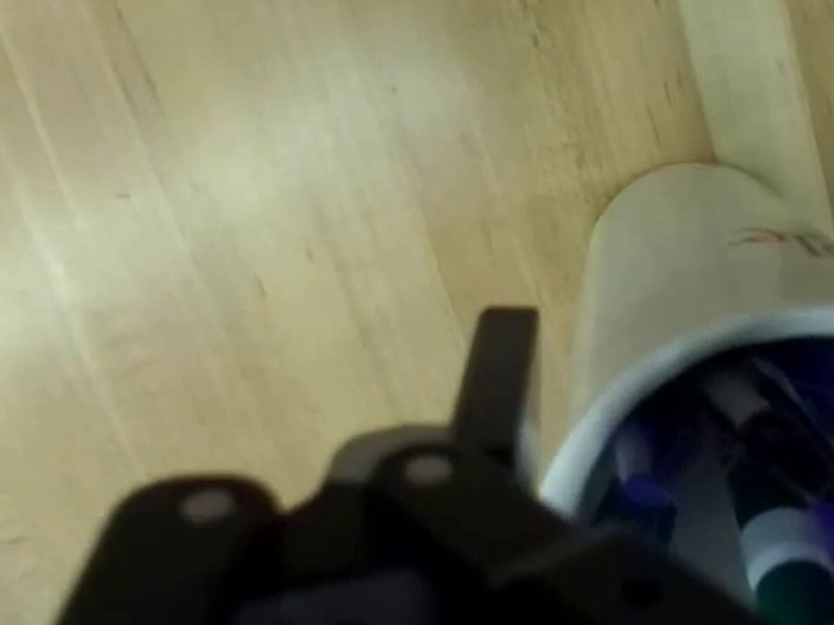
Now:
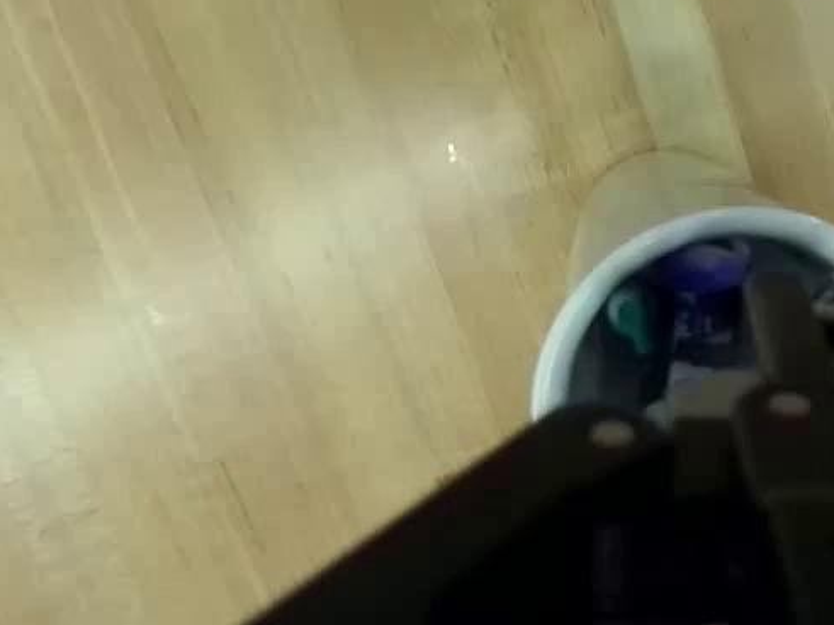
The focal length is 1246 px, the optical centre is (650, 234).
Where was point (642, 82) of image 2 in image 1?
[700, 65]
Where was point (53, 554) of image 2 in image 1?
out of view
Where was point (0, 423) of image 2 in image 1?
out of view
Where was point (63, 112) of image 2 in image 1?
out of view
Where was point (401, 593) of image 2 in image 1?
on the gripper
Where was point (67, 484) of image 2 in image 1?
out of view
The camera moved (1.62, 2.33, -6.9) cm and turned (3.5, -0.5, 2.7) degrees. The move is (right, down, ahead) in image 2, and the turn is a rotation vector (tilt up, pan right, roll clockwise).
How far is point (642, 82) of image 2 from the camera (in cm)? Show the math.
Match in image 1: (700, 65)
Lens distortion: small
With the camera's turn undone = (700, 65) rotated by (-3.5, 0.5, -2.7) degrees = (704, 139)
Disparity in x = 704 - 642 = 62 px
Pixels from centre = 704 - 650 = 54 px
Depth = (focal length * move right - pixels from centre * move ahead) / disparity = (1246 * 1.62 - 54 * (-6.9)) / 62 = (2018.52 - (-372.6)) / 62 = 2391.12 / 62 = 38.6 cm
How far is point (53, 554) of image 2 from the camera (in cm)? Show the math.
Match in image 1: out of view, so can't triangulate
Depth ~ 41.6 cm
